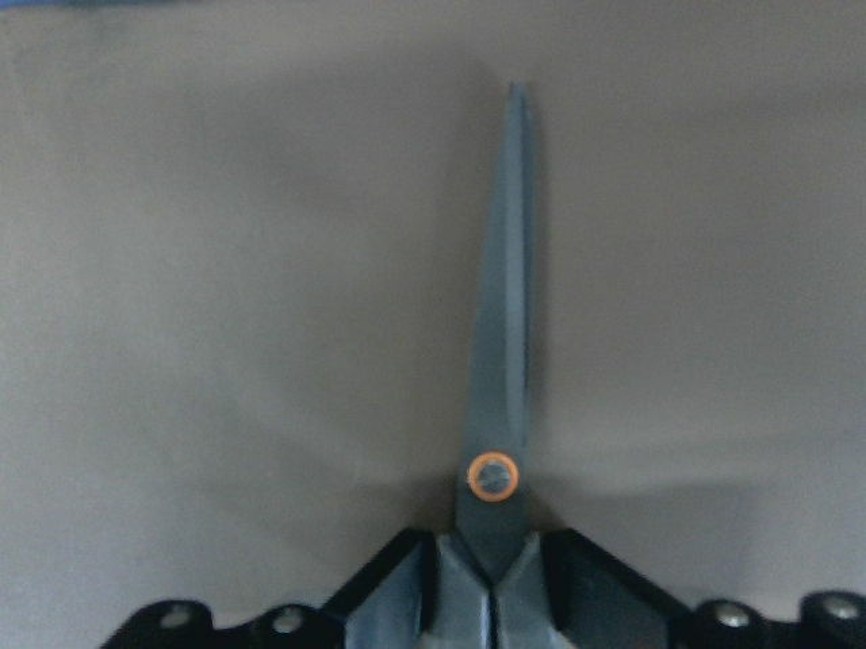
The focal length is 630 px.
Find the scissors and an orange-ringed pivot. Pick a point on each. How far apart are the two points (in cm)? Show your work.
Scissors: pixel (501, 392), depth ≈ 13.0 cm
Orange-ringed pivot: pixel (493, 476), depth ≈ 13.0 cm
Offset in the image plane ≈ 1.7 cm
Depth offset = 13.0 - 13.0 = 0.0 cm
Total distance = √(offset in the image plane² + depth offset²) = √(1.7² + 0.0²) = 1.7 cm
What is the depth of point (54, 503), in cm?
14.4
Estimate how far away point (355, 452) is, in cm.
14.1
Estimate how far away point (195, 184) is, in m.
0.135
